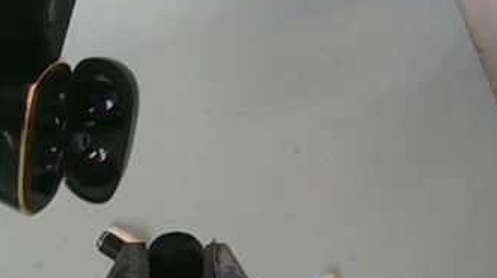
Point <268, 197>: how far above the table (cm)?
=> Roughly 0.0 centimetres.
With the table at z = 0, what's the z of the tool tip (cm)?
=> Roughly 31.4 centimetres.
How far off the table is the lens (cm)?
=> Roughly 45.1 centimetres.
